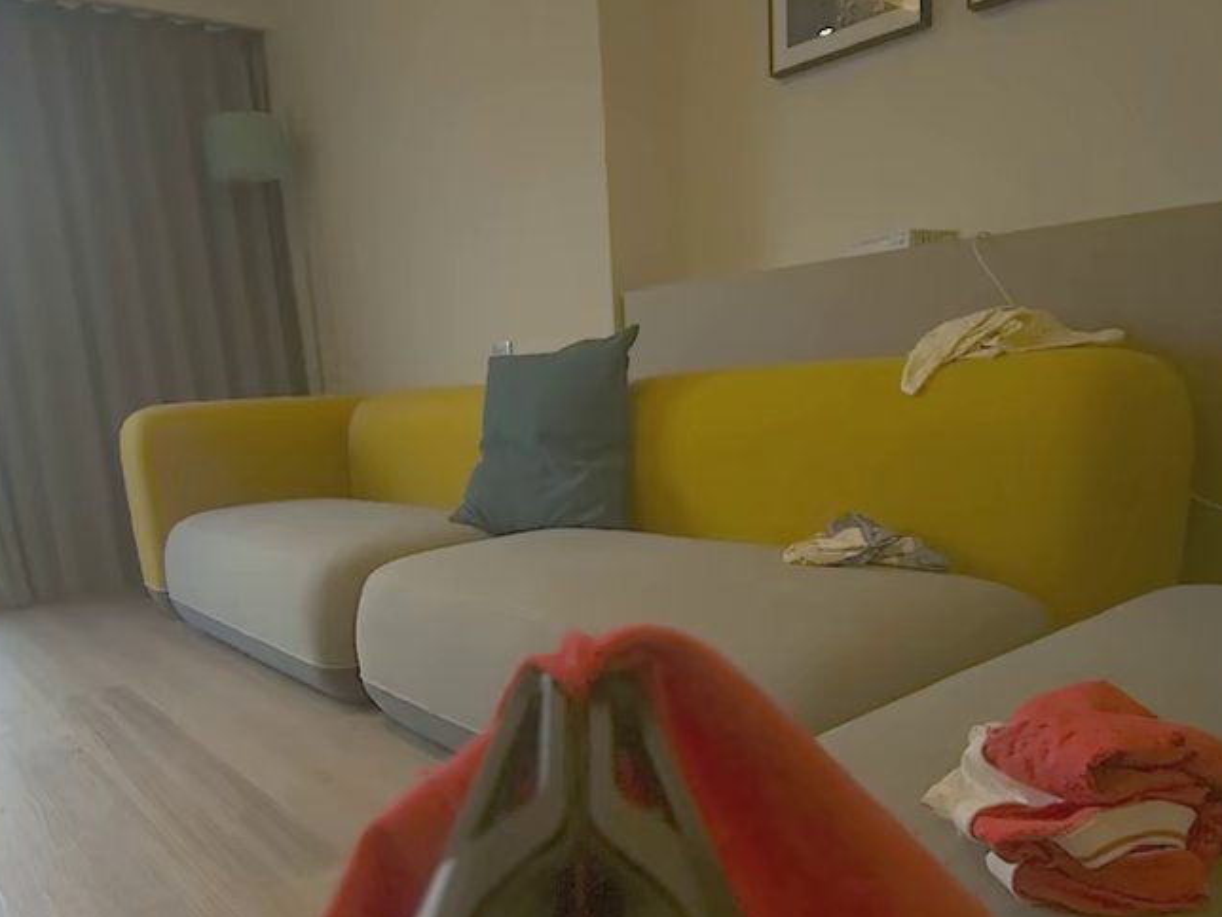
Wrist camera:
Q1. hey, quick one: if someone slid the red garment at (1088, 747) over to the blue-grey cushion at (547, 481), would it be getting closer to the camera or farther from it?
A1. farther

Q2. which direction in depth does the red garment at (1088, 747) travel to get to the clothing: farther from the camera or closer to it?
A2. farther

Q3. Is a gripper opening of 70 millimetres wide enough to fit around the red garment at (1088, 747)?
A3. No

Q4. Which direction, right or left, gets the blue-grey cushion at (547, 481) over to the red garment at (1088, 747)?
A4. right

